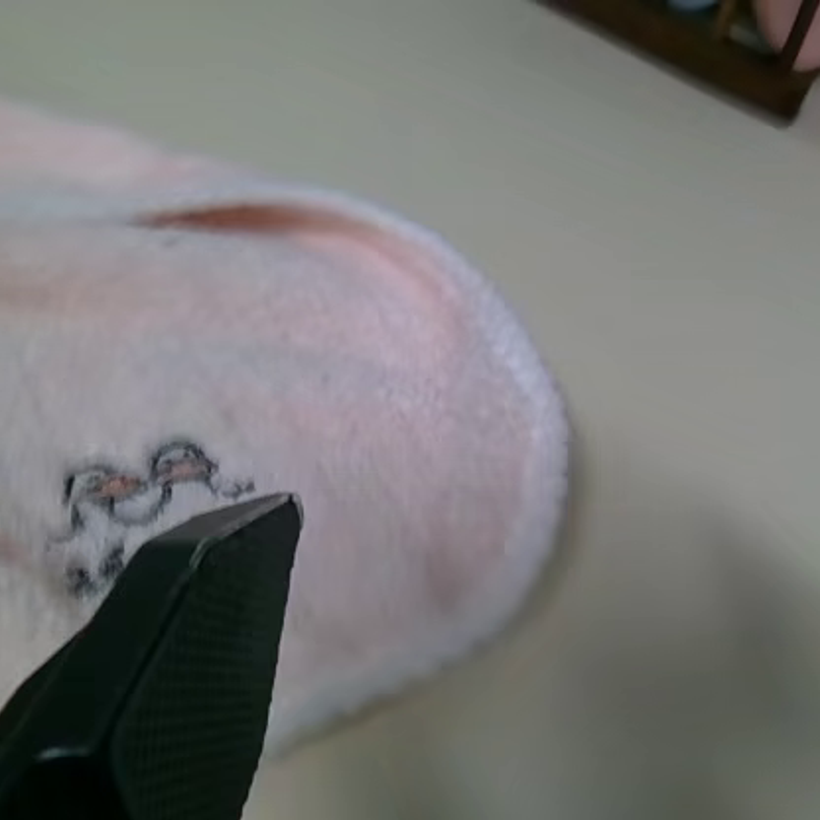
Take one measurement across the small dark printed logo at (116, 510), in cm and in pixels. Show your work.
Physical size ≈ 3.5 cm
Edges: (55, 552), (205, 451)
Apparent size = √((205 − 55)² + (552 − 451)²) = 181 px
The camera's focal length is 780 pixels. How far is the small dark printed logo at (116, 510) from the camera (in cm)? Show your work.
Depth = focal length × physical size ÷ apparent size = 780 × 3.5 ÷ 181 = 15.1 cm
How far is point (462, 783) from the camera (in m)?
0.13
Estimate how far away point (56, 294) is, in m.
0.19
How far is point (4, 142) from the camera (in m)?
0.24
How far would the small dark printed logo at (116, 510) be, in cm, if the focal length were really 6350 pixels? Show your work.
Depth = focal length × physical size ÷ apparent size = 6350 × 3.5 ÷ 181 = 122.8 cm
